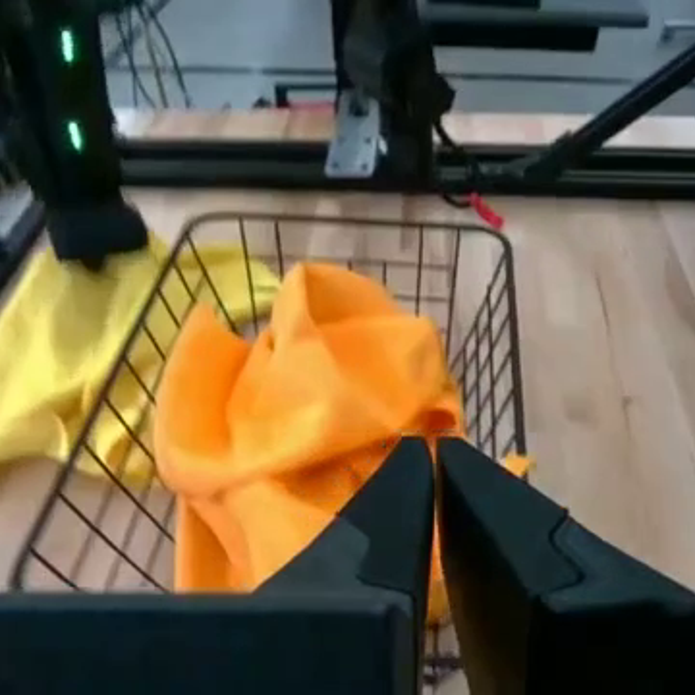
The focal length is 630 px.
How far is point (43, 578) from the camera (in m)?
0.385
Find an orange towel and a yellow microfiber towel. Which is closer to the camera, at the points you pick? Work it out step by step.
Orange towel: pixel (286, 408), depth: about 35.0 cm
Yellow microfiber towel: pixel (16, 406), depth: about 45.3 cm
Compare the depths: 35.0 < 45.3
Answer: orange towel
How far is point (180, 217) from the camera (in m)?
0.634
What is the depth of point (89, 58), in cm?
40.0
